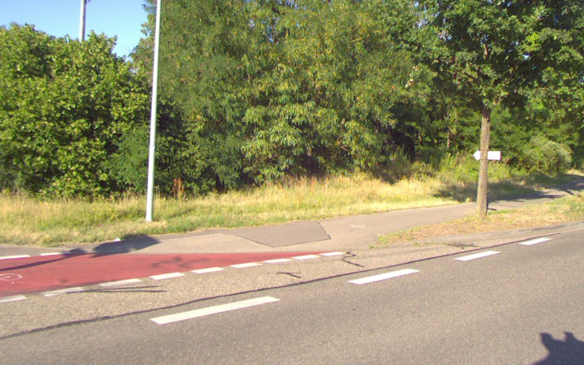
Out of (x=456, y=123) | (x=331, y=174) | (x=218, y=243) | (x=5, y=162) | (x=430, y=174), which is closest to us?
(x=218, y=243)

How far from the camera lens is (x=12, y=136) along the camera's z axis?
48.6 feet

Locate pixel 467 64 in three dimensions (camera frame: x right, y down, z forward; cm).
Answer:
(473, -307, 1325)

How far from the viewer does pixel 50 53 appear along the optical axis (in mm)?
15766

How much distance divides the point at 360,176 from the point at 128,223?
15.3 m

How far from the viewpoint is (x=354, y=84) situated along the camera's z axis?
772 inches

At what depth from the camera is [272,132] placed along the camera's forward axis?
21.9m

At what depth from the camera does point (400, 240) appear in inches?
431

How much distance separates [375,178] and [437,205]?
8069 millimetres

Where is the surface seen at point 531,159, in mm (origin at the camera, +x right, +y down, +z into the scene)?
(20014, -1817, 41235)

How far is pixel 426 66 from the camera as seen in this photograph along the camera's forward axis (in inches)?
436

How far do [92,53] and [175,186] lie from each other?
5173 millimetres

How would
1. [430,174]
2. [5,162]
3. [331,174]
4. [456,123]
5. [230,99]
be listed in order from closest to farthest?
[5,162]
[230,99]
[331,174]
[430,174]
[456,123]

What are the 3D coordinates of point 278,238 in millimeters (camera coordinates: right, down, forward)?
(-310, 1195, 10886)

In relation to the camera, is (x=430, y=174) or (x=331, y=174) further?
(x=430, y=174)

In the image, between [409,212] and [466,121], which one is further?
[466,121]

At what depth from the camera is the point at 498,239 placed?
11.4 metres

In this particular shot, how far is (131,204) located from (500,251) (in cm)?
960

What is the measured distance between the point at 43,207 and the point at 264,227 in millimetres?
5678

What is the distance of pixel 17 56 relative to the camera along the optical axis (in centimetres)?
1471

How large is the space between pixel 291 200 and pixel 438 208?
482 cm

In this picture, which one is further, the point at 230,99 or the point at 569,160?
the point at 569,160

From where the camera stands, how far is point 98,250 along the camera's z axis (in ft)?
31.5
